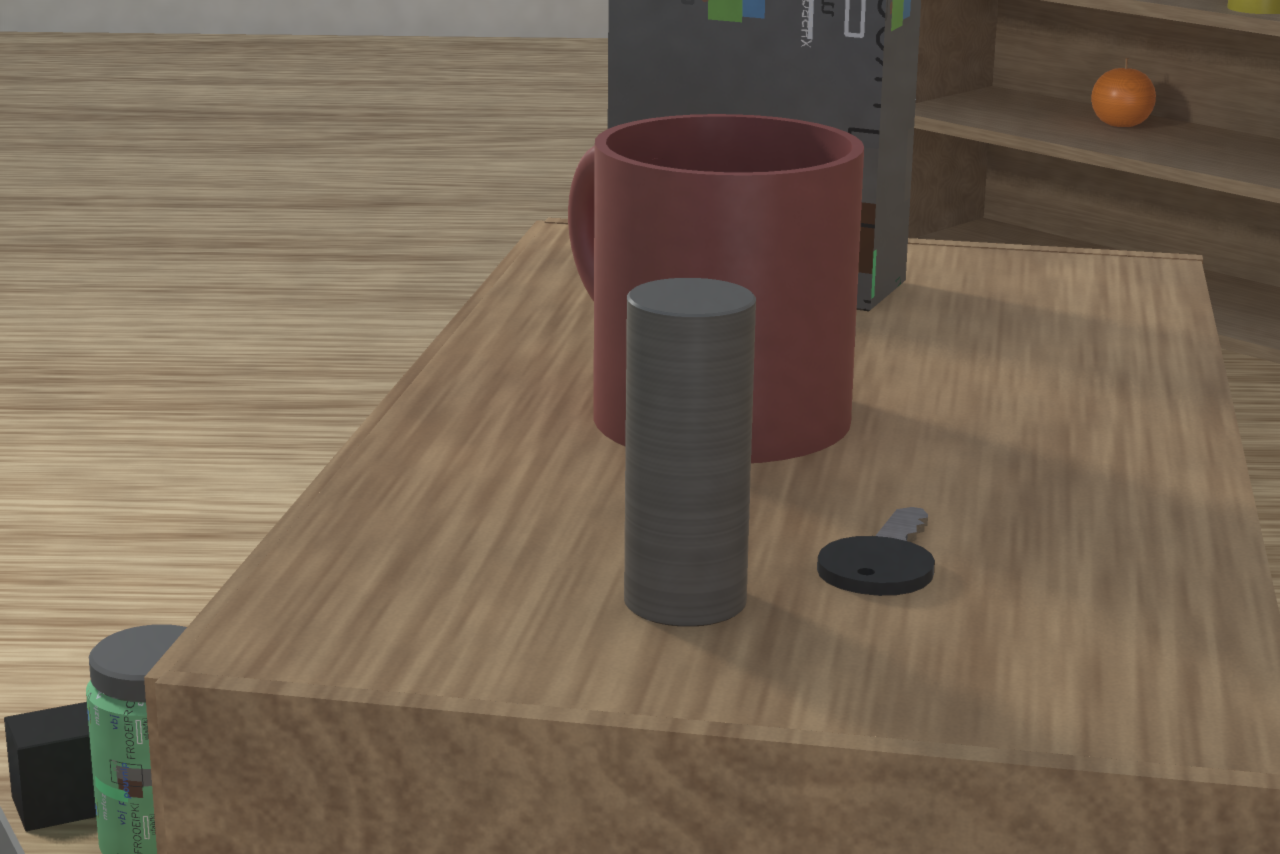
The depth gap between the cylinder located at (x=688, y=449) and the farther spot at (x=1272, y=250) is 64.5 inches.
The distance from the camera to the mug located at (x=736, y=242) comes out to 21.7 inches.
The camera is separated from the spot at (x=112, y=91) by 116.0 inches.
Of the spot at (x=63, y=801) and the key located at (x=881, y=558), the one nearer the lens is the key located at (x=881, y=558).
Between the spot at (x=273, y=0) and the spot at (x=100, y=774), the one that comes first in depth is the spot at (x=100, y=774).
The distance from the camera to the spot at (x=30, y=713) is 46.9 inches.
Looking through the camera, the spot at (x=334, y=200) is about 95.3 inches away.
